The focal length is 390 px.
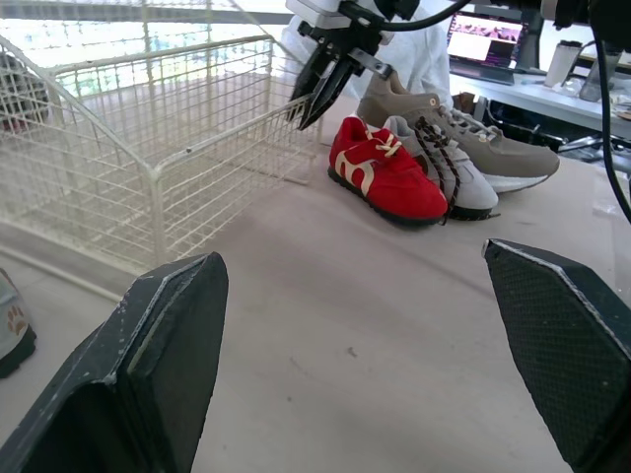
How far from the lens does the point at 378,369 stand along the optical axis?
0.230m

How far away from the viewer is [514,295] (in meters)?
0.088

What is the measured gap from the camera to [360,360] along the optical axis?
9.23 inches

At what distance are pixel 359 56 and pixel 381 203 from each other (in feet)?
0.442

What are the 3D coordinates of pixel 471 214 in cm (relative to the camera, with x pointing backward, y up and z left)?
(-39.8, 1.8, -15.5)

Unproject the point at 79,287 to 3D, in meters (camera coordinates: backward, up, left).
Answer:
(-0.257, -0.037, 0.158)

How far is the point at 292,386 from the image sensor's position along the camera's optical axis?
0.213 meters

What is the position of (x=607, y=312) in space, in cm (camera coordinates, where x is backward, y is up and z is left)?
(-6.4, -1.3, -4.7)

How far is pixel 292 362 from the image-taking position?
228 mm

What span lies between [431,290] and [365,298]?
54 mm

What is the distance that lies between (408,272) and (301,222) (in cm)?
10.9

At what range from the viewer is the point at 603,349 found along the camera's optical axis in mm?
60

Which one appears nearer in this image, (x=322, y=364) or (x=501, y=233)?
(x=322, y=364)

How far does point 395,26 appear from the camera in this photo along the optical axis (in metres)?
0.319

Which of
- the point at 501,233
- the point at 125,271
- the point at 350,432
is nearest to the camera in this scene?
the point at 350,432

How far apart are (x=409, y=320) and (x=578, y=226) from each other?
0.273 meters

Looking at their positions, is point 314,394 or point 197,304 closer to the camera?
point 197,304

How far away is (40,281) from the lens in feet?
0.847

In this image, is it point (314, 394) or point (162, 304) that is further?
point (314, 394)

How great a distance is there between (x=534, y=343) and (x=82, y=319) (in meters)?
0.247

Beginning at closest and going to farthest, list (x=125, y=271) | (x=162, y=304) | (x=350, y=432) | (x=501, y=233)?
(x=162, y=304), (x=350, y=432), (x=125, y=271), (x=501, y=233)

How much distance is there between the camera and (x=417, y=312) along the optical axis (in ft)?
0.905

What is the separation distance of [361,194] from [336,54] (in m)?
0.137
